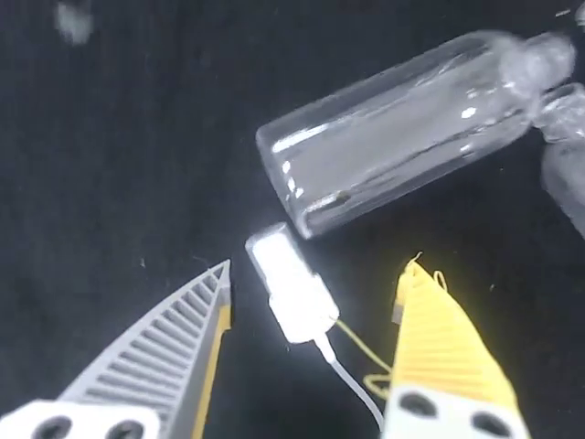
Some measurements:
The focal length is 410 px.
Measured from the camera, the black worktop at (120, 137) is 0.16 metres away.
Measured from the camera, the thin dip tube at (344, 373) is 0.18 metres away.
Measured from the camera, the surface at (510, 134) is 0.14 metres away.
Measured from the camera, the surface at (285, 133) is 0.13 metres away.
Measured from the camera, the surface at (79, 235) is 0.16 metres away.
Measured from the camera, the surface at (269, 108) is 0.16 metres away.
